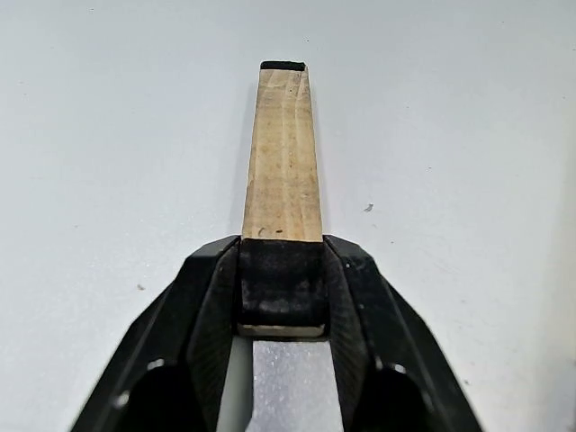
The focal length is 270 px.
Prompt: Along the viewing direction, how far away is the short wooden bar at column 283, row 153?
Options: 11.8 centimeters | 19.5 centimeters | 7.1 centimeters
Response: 11.8 centimeters

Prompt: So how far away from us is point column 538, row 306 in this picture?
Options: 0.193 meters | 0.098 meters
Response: 0.098 meters

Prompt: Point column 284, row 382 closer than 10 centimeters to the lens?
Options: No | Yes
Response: Yes

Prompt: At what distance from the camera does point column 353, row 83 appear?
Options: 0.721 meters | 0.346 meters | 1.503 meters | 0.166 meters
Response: 0.166 meters

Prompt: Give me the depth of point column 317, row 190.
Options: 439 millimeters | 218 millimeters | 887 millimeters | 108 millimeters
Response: 108 millimeters

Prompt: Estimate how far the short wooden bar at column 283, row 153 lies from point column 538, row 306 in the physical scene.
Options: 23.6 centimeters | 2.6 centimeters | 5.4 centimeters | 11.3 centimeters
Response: 11.3 centimeters

